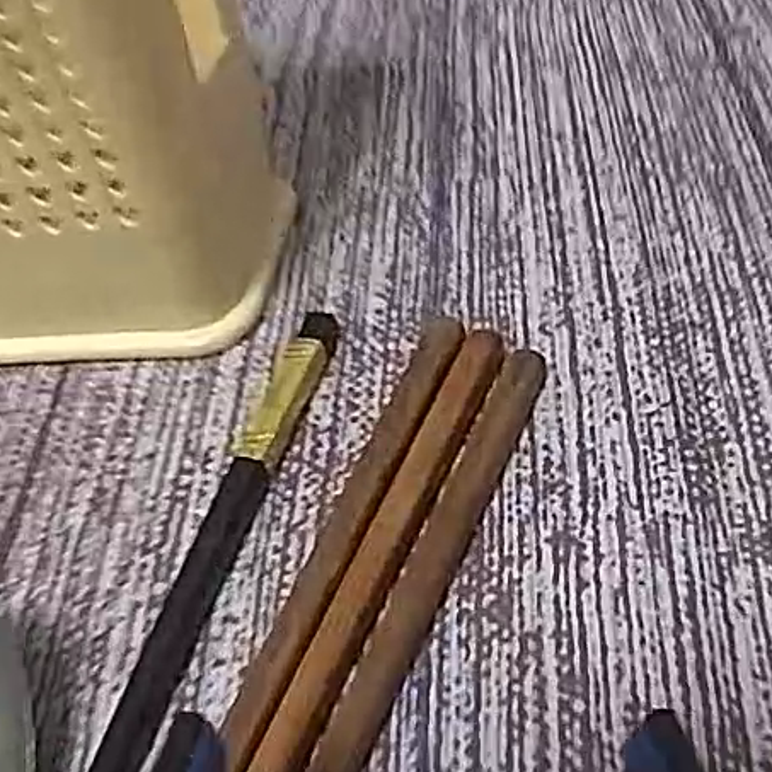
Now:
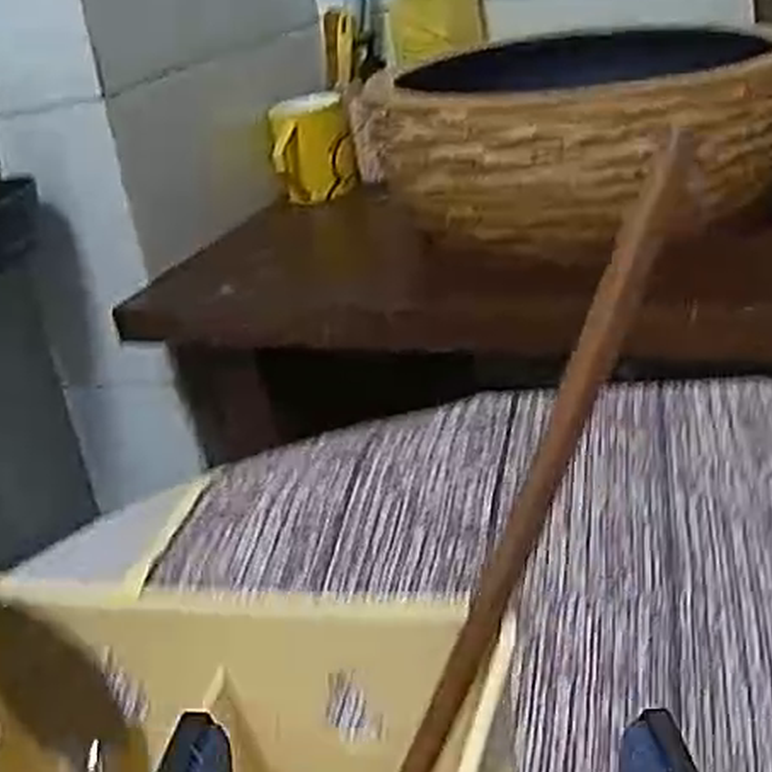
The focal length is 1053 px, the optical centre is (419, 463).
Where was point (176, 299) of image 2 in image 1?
out of view
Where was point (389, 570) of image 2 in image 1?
out of view
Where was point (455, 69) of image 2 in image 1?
out of view
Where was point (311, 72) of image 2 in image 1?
out of view
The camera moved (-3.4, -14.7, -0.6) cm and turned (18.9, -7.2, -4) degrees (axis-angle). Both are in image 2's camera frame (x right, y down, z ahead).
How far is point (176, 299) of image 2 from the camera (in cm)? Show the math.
In image 1: out of view, so can't triangulate
Depth by eye ≈ 91.6 cm
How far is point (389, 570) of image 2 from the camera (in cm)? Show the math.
In image 1: out of view, so can't triangulate
Depth by eye ≈ 49.0 cm
